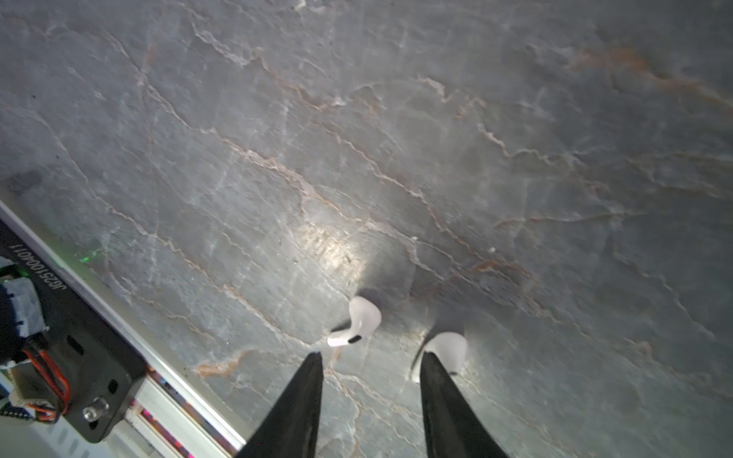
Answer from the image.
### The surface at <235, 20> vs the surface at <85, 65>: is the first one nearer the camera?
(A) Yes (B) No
(A) Yes

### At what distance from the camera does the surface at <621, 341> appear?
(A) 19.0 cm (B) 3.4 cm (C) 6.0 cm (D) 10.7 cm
(D) 10.7 cm

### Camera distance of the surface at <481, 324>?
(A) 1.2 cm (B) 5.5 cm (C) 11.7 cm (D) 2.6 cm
(C) 11.7 cm

